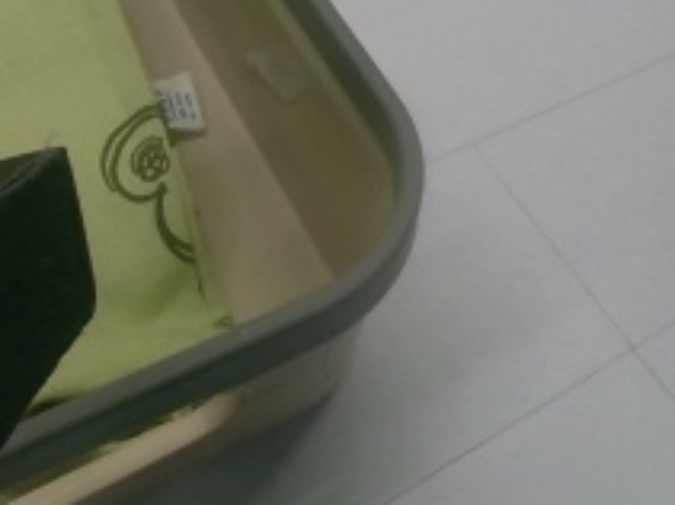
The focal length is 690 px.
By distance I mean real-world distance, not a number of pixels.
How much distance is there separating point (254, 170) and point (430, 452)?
0.107 m

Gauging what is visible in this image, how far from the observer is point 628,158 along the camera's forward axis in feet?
0.824

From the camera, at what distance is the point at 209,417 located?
14.7cm

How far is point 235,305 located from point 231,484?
0.170ft

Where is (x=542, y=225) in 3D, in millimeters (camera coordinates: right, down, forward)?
(71, -9, 235)

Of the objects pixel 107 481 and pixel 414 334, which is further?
pixel 414 334

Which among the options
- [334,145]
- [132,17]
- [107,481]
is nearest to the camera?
[107,481]

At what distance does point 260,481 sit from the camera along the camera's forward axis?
0.191 m

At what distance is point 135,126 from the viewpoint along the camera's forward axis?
0.209m

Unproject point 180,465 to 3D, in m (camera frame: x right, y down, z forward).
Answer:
(-0.040, 0.054, 0.180)

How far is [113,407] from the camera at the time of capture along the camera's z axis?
0.375ft

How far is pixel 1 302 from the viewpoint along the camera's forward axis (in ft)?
0.245

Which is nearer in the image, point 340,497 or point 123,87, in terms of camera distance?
point 340,497

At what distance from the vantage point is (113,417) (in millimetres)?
116

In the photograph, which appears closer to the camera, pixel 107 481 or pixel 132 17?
pixel 107 481

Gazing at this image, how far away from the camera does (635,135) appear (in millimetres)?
257

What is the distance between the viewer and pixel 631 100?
0.872 ft

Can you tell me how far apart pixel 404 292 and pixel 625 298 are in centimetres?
7.3

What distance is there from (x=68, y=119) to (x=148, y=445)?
0.111 metres

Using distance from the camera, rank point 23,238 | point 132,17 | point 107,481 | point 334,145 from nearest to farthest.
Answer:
point 23,238 < point 107,481 < point 334,145 < point 132,17

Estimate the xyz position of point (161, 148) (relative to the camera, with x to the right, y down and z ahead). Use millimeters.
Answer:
(-51, -30, 204)

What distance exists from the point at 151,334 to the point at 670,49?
23.7 cm
